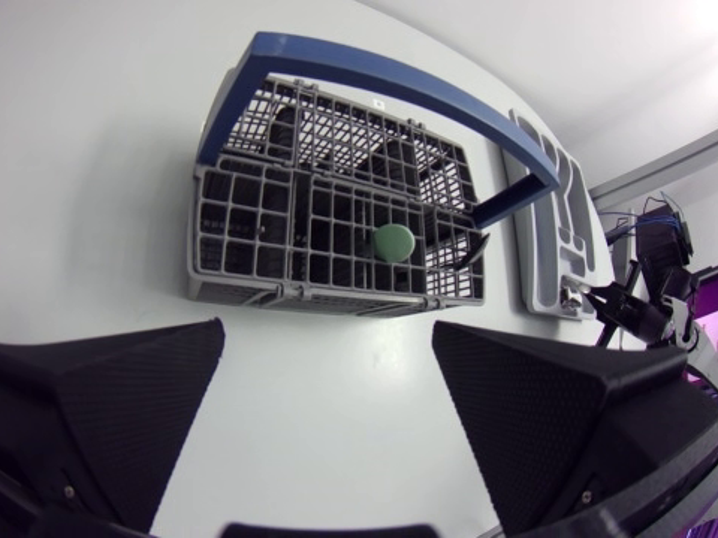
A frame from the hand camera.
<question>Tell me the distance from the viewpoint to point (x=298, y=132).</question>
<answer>20.7 cm from the camera.</answer>
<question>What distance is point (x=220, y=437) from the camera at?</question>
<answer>Somewhere near 24.3 cm.</answer>
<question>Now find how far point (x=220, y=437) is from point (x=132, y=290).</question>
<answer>Straight line: 14.3 cm.</answer>
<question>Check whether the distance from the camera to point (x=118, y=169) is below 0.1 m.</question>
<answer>no</answer>
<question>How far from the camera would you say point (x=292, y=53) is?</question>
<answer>Point (x=292, y=53) sits about 10.5 cm away.</answer>
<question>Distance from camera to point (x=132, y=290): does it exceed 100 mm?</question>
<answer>yes</answer>
